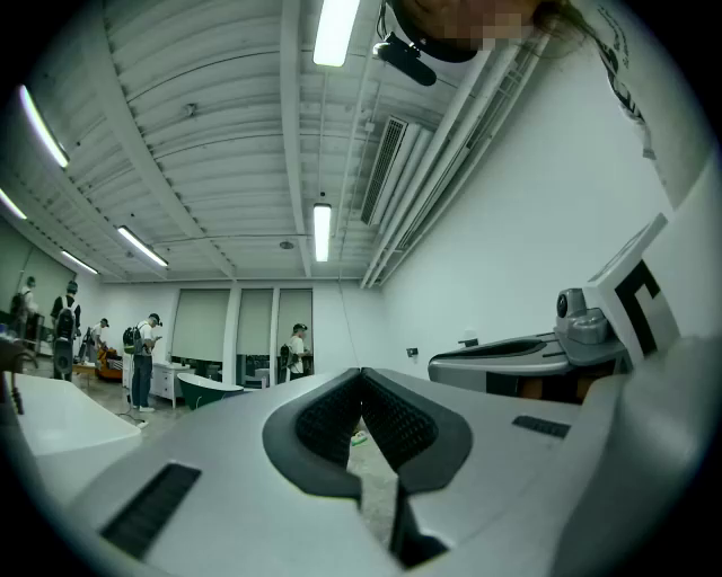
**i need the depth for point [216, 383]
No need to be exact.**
2.36 metres

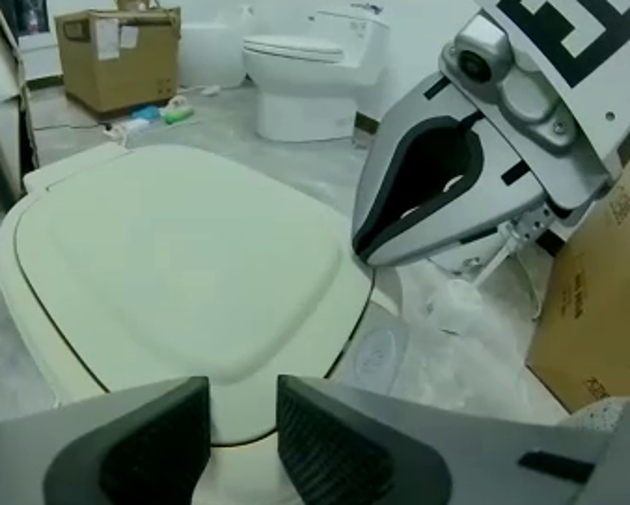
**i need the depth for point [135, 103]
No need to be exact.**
1.19 metres

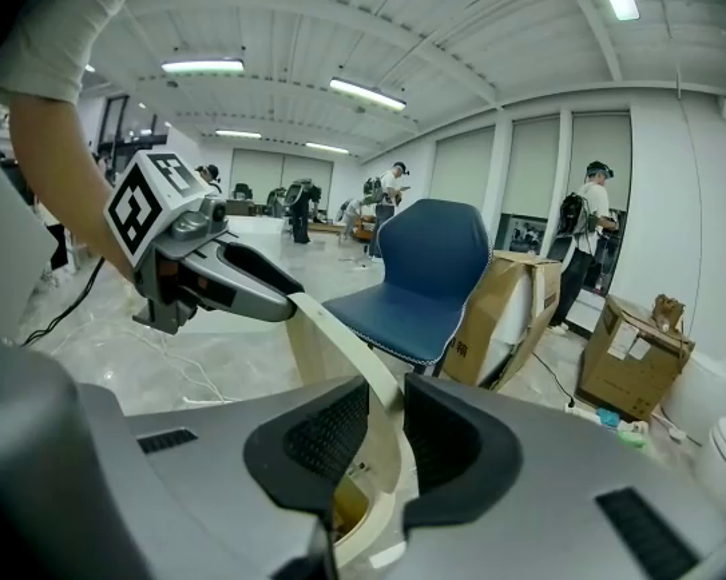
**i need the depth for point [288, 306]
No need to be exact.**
0.18 metres

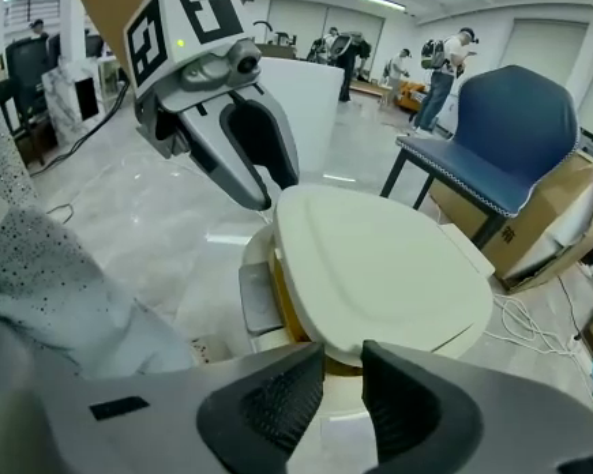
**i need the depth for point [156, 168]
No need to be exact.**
1.16 metres

